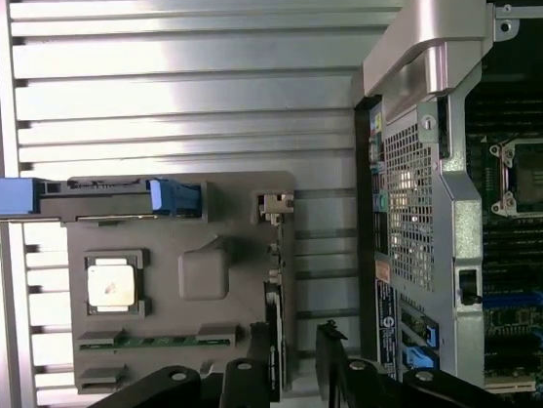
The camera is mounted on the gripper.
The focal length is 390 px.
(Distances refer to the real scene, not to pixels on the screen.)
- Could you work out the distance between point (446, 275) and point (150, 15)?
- Approx. 352mm.
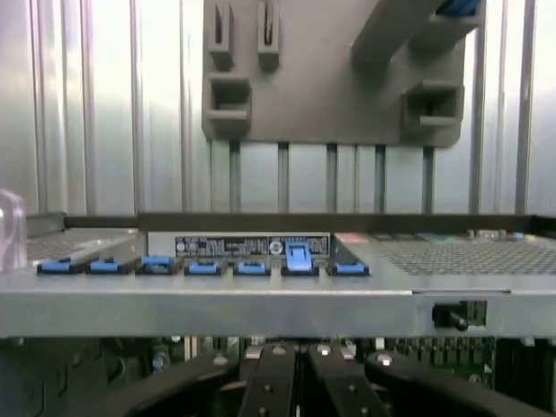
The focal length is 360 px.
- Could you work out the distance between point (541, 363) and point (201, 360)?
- Approx. 305mm.
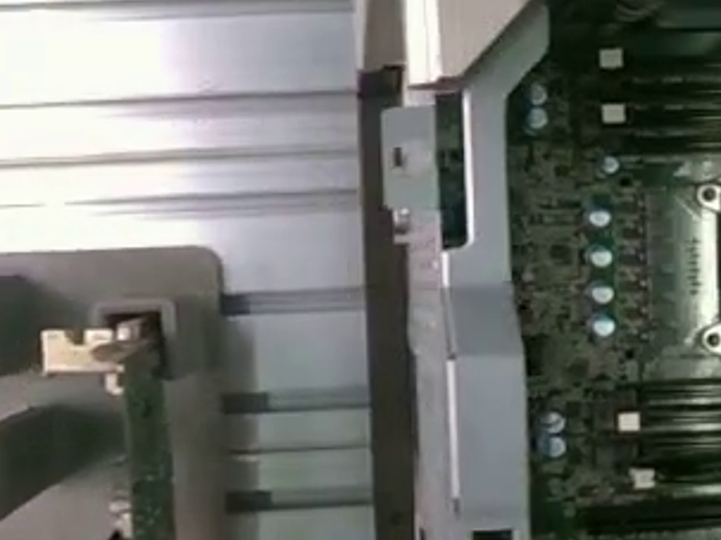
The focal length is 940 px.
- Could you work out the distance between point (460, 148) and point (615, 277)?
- Approx. 155mm.
